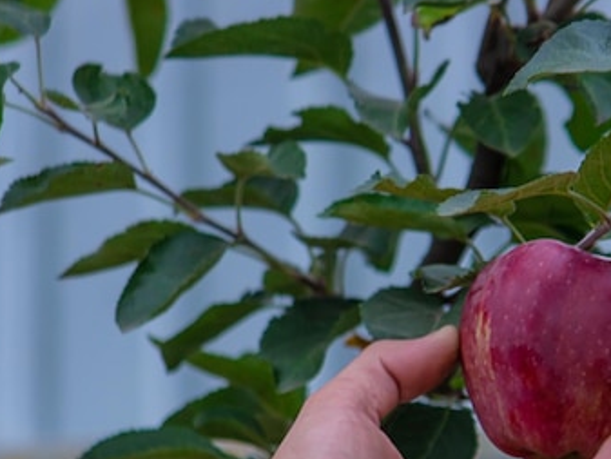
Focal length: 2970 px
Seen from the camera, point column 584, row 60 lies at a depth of 35 inches.
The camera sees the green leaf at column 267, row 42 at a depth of 44 inches.
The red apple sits 38 inches from the camera.
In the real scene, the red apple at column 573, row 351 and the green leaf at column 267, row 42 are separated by 9 inches, point to point.
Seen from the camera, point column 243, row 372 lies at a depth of 47 inches.
